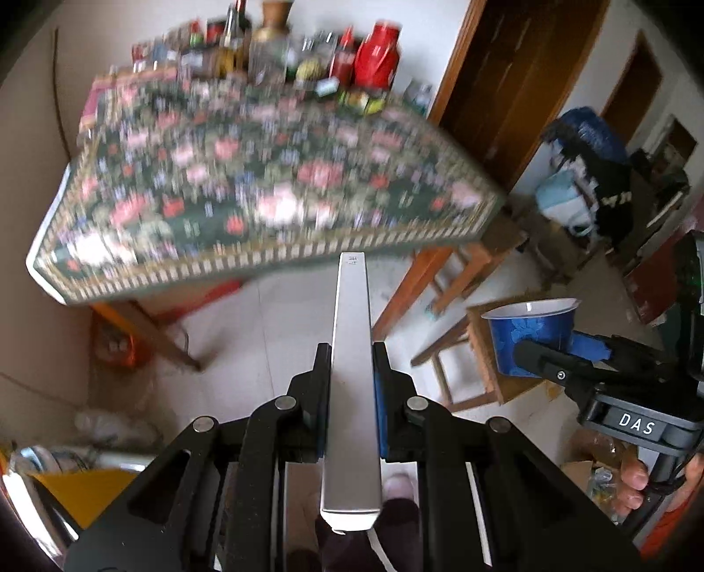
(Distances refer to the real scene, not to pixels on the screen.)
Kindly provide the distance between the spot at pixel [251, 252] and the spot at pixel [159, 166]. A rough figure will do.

~20 centimetres

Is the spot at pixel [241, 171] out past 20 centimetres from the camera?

yes

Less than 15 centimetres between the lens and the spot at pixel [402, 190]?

no

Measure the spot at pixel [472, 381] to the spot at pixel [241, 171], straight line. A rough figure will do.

~103 centimetres

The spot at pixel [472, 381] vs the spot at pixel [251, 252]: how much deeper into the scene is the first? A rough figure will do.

~62 centimetres

